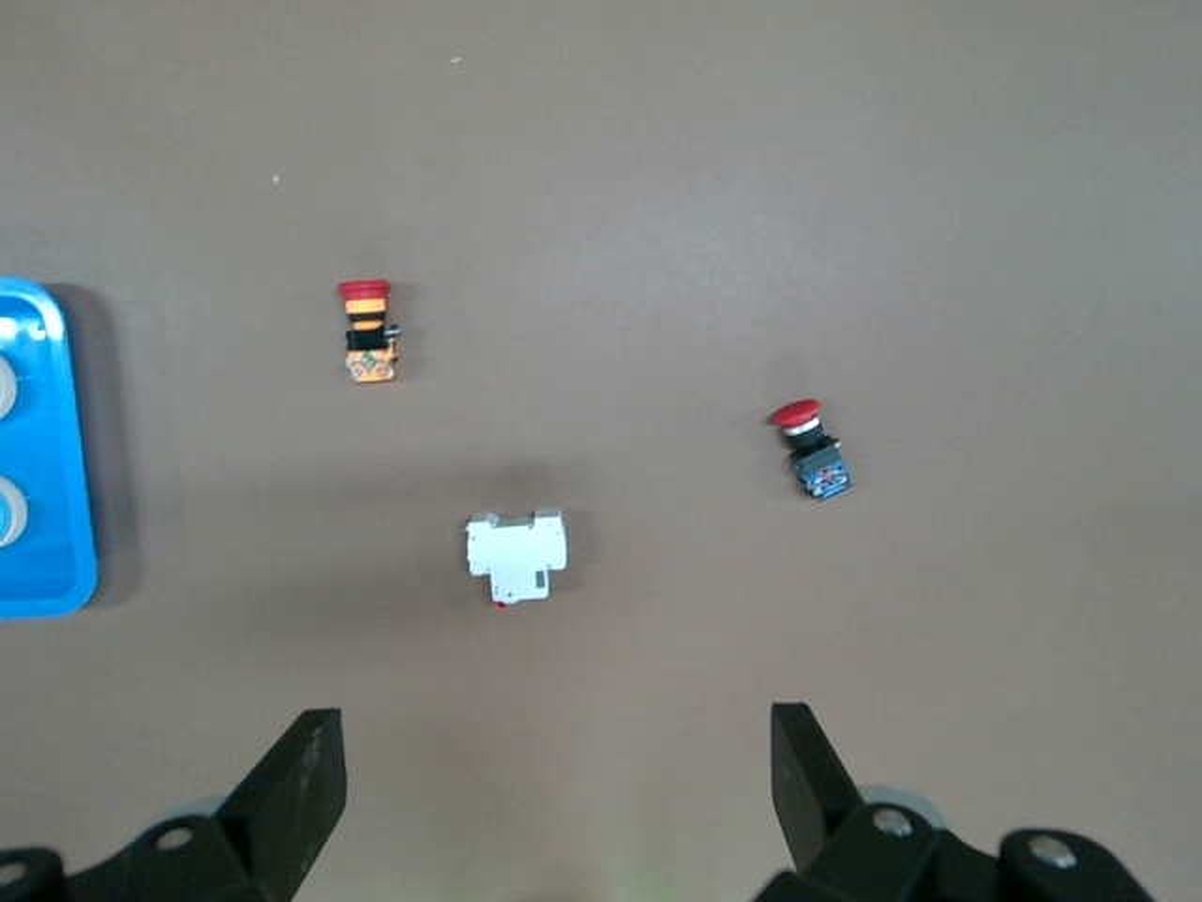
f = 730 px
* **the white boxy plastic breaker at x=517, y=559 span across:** 7.8 cm
